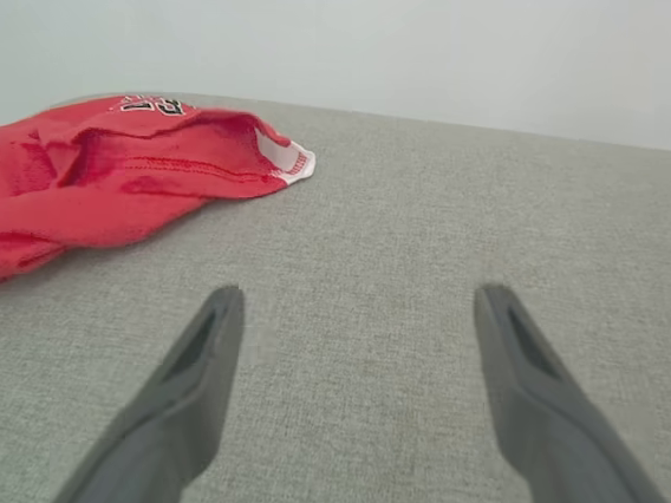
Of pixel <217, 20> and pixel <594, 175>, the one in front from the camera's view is pixel <594, 175>.
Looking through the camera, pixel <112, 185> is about 29 cm away.
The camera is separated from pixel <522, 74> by 59 cm.
